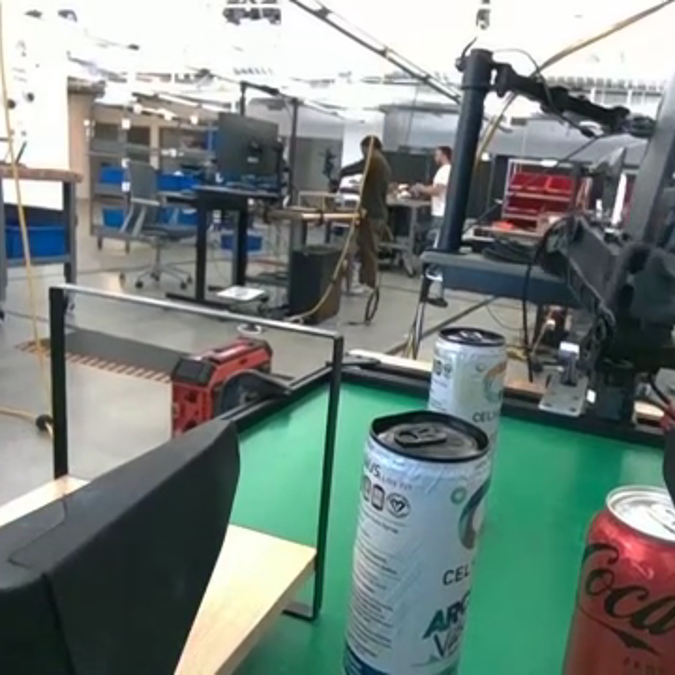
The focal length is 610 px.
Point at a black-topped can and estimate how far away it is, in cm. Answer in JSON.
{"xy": [424, 484], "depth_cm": 24.6}
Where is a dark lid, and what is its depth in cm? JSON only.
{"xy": [434, 437], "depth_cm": 26.6}
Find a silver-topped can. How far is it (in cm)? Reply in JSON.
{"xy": [471, 375], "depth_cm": 42.1}
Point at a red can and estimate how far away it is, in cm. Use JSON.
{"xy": [645, 615], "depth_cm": 26.4}
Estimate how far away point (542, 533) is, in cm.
49.9
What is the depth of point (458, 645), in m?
0.279
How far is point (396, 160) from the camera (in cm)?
513.5
